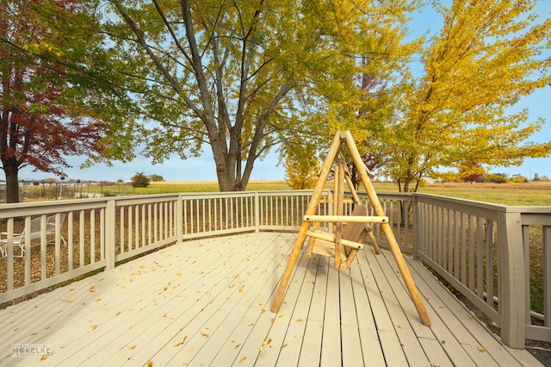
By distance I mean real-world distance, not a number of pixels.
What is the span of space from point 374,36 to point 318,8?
7.06 ft

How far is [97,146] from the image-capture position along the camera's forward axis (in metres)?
8.60

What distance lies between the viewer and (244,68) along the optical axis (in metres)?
7.49

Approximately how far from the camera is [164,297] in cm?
237

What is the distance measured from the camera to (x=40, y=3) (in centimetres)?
573

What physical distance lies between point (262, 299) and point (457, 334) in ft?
5.33

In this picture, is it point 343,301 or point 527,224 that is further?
point 343,301

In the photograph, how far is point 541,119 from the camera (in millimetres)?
4785

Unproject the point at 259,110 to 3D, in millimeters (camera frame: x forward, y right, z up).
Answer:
(9234, -644, 2944)

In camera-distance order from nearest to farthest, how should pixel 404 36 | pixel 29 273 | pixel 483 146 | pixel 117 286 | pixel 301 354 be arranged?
pixel 301 354, pixel 29 273, pixel 117 286, pixel 483 146, pixel 404 36

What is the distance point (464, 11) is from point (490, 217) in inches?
231

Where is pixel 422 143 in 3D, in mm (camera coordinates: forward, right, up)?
(5391, 3467, 946)

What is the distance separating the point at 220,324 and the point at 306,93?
818cm

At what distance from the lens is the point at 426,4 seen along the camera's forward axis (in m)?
5.94

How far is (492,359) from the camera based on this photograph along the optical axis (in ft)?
4.93

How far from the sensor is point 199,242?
451 centimetres

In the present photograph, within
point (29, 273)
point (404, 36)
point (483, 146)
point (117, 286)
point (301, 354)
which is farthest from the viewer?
point (404, 36)

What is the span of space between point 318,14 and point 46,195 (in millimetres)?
15835

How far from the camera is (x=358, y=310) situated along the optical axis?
2086mm

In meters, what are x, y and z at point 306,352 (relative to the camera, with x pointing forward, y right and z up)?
(1.55, 0.21, -1.15)

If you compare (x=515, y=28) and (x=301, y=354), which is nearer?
(x=301, y=354)

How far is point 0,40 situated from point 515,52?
10685 millimetres

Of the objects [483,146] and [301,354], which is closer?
[301,354]
